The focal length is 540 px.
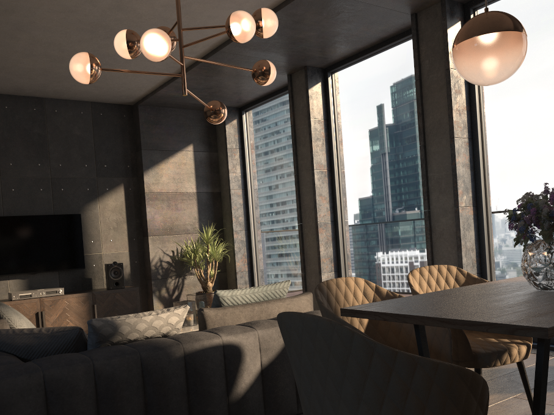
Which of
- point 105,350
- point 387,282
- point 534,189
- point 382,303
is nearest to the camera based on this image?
point 382,303

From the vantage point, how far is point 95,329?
2446mm

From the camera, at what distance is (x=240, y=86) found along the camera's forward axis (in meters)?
7.01

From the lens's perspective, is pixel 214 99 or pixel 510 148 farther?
pixel 214 99

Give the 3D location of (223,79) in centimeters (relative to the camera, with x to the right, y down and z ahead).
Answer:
(-65, -154, 662)

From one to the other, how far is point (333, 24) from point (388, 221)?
80.8 inches

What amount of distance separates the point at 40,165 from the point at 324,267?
3797 mm

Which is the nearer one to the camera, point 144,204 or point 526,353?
point 526,353

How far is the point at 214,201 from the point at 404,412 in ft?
22.6

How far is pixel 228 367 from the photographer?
2.62 meters

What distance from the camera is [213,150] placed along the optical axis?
26.6 feet

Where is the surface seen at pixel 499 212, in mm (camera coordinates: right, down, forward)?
(1932, 48, 4717)

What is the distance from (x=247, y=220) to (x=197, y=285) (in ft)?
3.93

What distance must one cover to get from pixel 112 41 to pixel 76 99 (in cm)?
215

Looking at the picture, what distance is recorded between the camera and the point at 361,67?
6054 mm

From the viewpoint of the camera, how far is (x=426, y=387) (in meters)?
1.31

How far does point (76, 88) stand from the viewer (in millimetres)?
6726

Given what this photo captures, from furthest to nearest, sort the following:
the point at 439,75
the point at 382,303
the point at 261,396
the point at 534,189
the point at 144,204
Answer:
the point at 144,204 → the point at 439,75 → the point at 534,189 → the point at 261,396 → the point at 382,303

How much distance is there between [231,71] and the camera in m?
6.37

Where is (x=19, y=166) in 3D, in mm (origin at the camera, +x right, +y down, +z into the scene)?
(-3190, -507, 6725)

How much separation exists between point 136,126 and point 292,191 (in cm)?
239

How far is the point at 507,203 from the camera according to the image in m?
4.66

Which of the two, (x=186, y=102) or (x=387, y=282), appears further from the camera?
(x=186, y=102)
